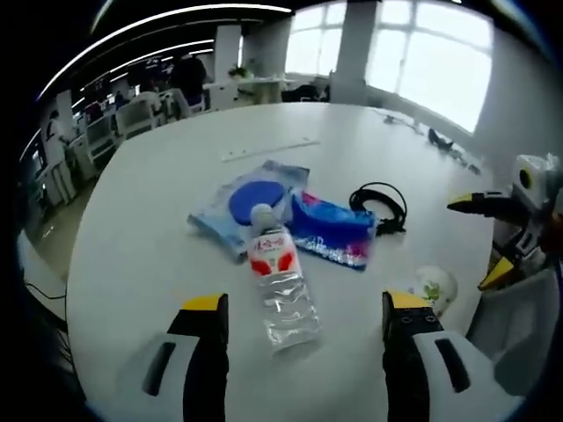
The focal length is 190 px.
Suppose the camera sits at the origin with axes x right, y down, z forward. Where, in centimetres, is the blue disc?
(-8.2, -3.7, 30.8)
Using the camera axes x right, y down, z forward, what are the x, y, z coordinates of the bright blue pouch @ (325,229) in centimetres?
(3.7, 1.8, 26.1)
